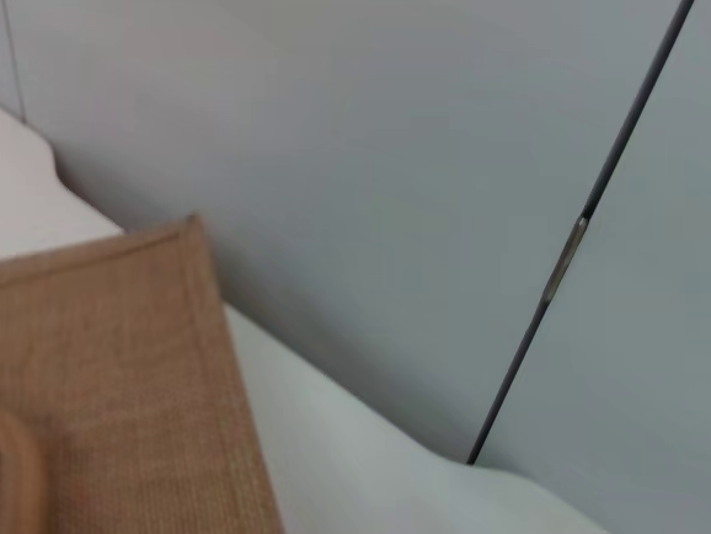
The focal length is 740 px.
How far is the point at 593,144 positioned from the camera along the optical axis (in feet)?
0.907

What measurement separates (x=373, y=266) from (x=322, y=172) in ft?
0.181

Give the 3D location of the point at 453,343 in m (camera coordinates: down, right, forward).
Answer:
(0.039, 0.050, 0.377)

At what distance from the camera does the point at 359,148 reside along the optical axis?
1.170 ft

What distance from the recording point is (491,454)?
39.8 centimetres

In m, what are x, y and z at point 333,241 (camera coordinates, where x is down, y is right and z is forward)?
(-0.014, -0.012, 0.402)

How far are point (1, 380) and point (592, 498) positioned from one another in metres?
0.295

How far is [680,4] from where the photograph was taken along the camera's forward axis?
0.771ft

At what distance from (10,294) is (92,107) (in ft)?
0.479

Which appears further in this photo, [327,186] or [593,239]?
[327,186]

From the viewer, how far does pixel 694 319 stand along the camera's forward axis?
281 millimetres

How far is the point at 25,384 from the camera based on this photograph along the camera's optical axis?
1.213 ft

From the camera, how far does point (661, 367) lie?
0.300 m

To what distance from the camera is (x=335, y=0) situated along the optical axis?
325 mm

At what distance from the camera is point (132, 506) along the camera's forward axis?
318 mm

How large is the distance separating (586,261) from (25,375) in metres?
0.271

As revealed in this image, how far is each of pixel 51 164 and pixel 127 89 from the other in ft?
0.348

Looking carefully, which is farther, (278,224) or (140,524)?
(278,224)

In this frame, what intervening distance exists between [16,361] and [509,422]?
0.249m

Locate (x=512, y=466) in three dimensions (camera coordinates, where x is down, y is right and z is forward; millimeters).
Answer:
(106, 83, 392)
